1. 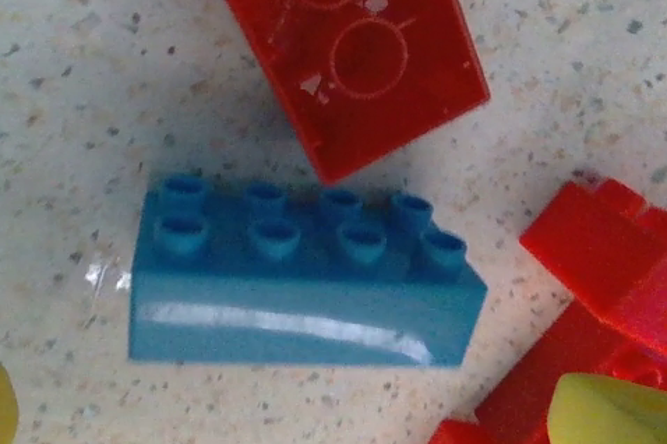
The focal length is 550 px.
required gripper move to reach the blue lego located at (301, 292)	0.003 meters to the right; 0.017 meters up; 0.008 meters forward
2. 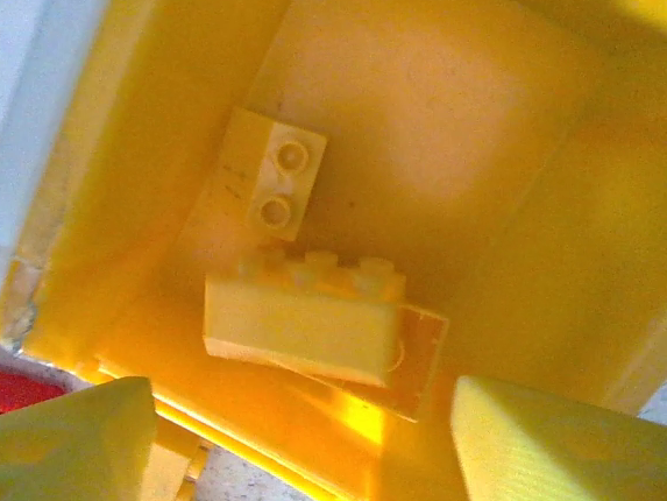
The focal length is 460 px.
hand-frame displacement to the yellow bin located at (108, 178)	0.042 meters to the left; 0.039 meters up; 0.024 meters forward
